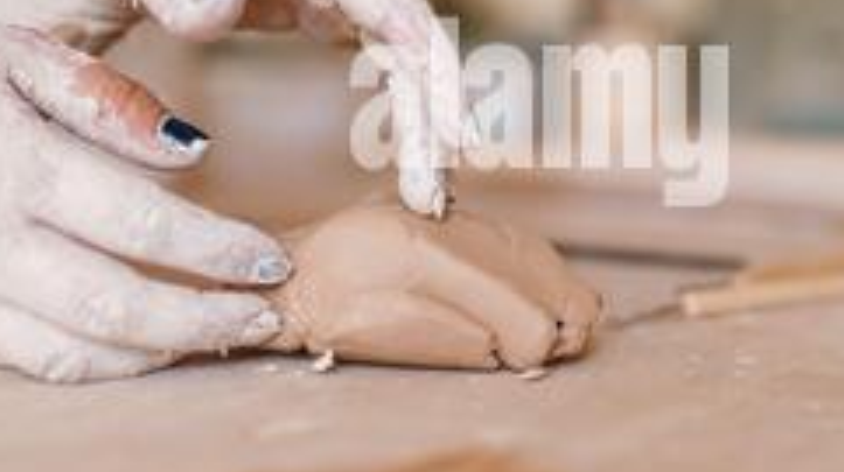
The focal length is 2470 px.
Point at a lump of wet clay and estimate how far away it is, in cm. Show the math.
Pixel: (432, 291)
Endpoints: (274, 291), (600, 309)
Size in the image = sqrt((600 - 274)^2 + (309 - 291)^2) = 326 px
Real size ≈ 10.5 cm
Distance from the camera = focal length * real size / size in the image = 2470 * 10.5 / 326 = 79.6 cm
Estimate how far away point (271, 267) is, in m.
0.796
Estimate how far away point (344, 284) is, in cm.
79.4
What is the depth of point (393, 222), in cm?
80.2
